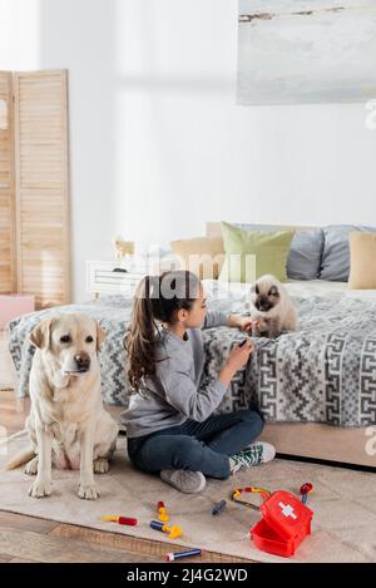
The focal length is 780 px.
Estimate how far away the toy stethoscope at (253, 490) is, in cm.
261.5
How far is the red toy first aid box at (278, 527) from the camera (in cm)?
227.0
